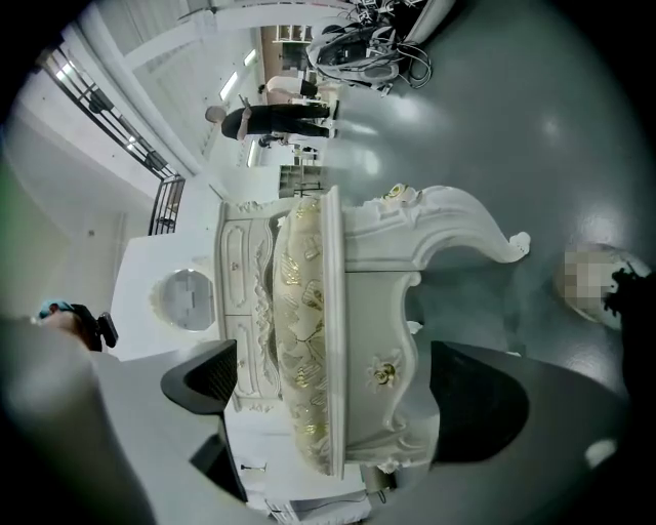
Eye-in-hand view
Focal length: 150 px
The scene depth at point (396, 249) is 10.1 cm.
The z-distance from the camera to point (212, 363) is 6.3 cm.
Weighing point (194, 335) against point (371, 372) for camera distance, the nearer is point (371, 372).
Measured in 3D, the distance from point (422, 220) to point (371, 372) is 11.5 cm.
